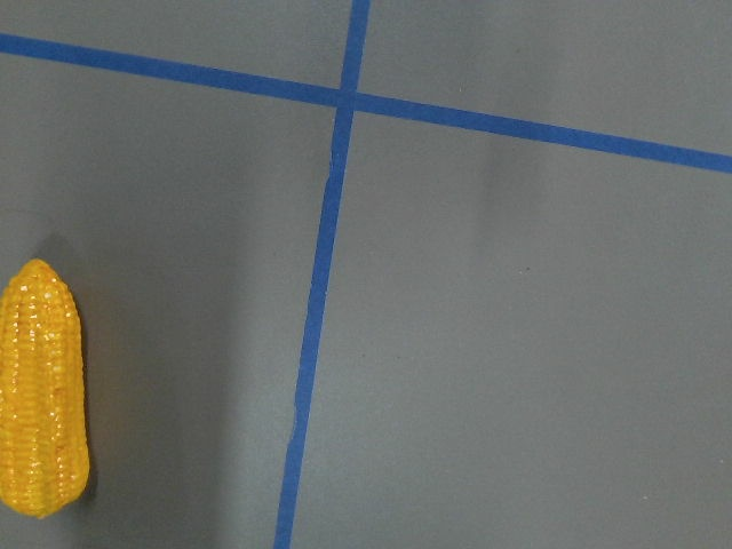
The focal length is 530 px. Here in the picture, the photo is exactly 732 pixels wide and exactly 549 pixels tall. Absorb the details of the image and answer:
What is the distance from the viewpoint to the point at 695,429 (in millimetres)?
341

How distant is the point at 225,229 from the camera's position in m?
0.306

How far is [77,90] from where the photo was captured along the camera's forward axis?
0.292 m

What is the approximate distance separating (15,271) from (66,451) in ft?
0.351

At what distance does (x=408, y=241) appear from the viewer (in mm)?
314

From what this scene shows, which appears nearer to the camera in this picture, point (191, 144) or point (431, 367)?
point (191, 144)

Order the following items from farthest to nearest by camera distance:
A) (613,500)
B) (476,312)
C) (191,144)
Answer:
(613,500)
(476,312)
(191,144)

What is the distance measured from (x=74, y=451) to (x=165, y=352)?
6.9cm

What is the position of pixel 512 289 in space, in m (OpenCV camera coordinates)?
(0.089, 0.011, 0.322)

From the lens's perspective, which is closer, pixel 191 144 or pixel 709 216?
pixel 191 144

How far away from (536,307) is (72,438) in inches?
10.84

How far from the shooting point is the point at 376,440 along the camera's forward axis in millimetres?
328

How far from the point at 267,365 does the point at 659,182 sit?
0.859 feet

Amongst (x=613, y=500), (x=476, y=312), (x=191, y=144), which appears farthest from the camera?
(x=613, y=500)

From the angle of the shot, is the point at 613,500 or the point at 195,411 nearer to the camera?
the point at 195,411

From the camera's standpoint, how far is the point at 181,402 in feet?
1.040

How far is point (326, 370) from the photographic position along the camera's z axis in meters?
0.320

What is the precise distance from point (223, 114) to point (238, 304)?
0.109 meters

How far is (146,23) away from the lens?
290 millimetres

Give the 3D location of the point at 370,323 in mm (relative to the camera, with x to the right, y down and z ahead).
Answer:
(2, 31, 319)

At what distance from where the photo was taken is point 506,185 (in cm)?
31.4

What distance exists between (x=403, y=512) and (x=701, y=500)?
7.83 inches

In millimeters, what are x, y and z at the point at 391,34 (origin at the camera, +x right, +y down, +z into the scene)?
(14, -135, 299)
